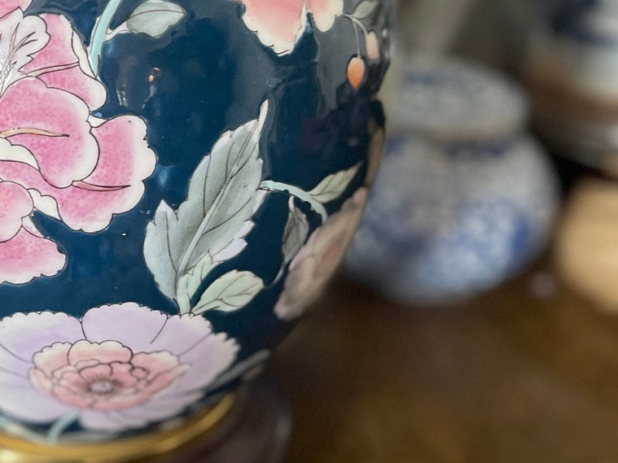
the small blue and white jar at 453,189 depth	75.0 cm
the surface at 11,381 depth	55.8 cm
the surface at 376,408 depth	70.1 cm
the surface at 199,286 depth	53.0 cm
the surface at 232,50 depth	51.3 cm
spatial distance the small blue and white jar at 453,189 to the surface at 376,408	10.8 cm
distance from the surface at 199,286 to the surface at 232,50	7.5 cm
